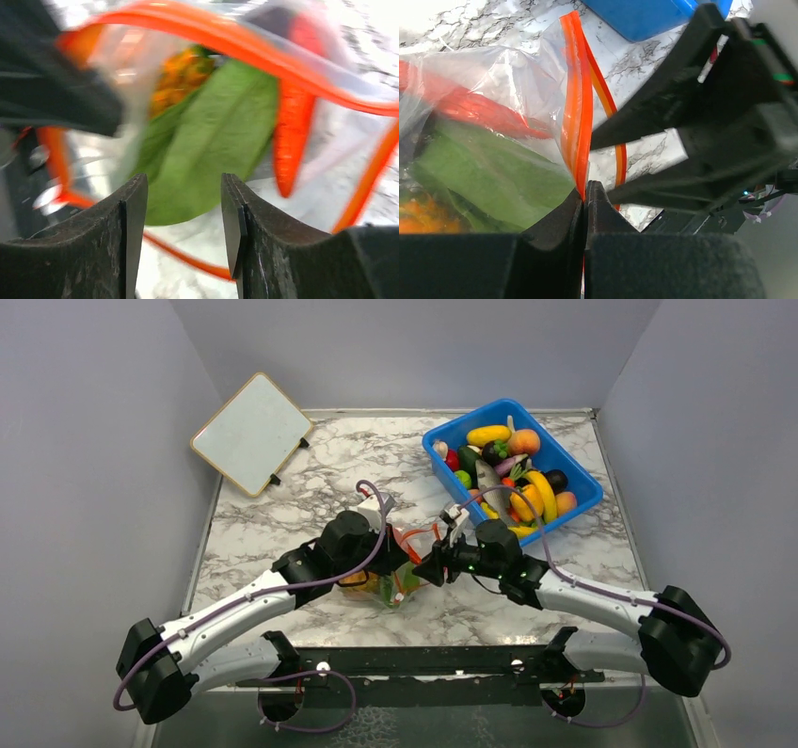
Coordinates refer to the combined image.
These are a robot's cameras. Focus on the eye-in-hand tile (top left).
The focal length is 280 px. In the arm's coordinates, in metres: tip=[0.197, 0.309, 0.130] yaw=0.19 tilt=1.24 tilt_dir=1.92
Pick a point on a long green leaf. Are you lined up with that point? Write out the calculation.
Long green leaf: pixel (212, 135)
Going straight down, the gripper lands at: (244, 204)
Gap right in the image ~ -0.007 m
Gap up in the image ~ 0.047 m
Image right, in the arm's axes = (cos(yaw), sin(yaw)) = (cos(0.19), sin(0.19)) = (0.982, 0.189)
Image up, in the arm's axes = (-sin(yaw), cos(yaw)) = (-0.189, 0.982)
Move = gap right * image right + gap up * image up = -0.007 * (0.982, 0.189) + 0.047 * (-0.189, 0.982) = (-0.016, 0.045) m
New position = tip + move = (0.197, 0.309) + (-0.016, 0.045) = (0.181, 0.354) m
Distance to move = sqrt((-0.016)**2 + 0.045**2) = 0.048 m
Lined up (within 0.02 m)? 0.048 >= 0.02, so no
